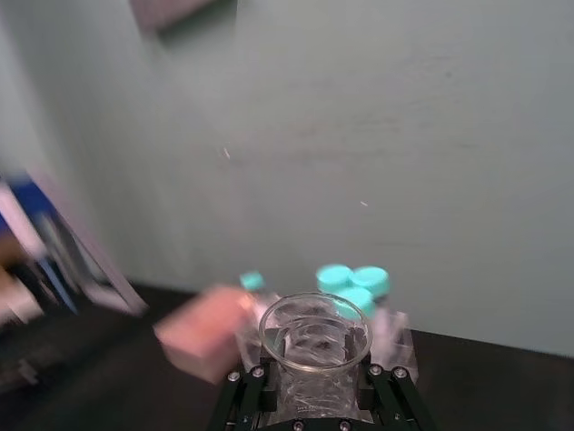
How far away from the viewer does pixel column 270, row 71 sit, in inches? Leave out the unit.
27.7
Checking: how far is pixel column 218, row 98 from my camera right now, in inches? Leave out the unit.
31.3
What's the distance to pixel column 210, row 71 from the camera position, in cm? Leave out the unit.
77.6
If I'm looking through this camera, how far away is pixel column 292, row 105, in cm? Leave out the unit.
70.8
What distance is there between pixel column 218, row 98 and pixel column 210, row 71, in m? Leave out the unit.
0.059
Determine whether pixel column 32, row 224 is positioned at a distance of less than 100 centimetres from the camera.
Yep.
